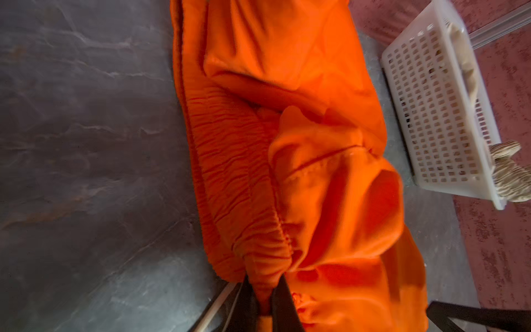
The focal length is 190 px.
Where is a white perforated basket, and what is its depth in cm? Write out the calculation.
Position in the image: (436, 114)
Edge pixels: (417, 16), (468, 197)
Span in the image = sqrt((468 - 417)**2 + (197 - 16)**2) = 188 px
Physical span ~ 29.7 cm
Depth = focal length * physical span / span in the image = 190 * 29.7 / 188 = 30.0 cm
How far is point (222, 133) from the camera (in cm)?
13.1
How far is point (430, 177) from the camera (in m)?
0.350
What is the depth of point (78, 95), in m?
0.117
